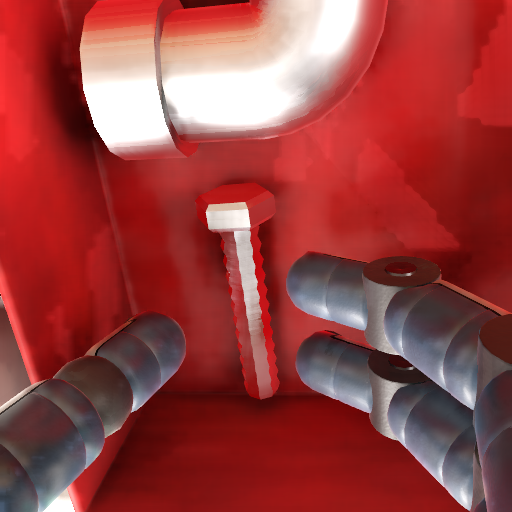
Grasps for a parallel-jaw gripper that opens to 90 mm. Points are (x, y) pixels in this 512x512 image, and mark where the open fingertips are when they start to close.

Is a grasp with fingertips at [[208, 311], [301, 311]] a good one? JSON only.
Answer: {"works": true}

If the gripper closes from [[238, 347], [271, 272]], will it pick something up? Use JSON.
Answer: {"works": false, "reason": "too_narrow"}

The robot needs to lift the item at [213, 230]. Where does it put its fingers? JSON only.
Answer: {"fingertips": [[196, 293], [310, 293]]}

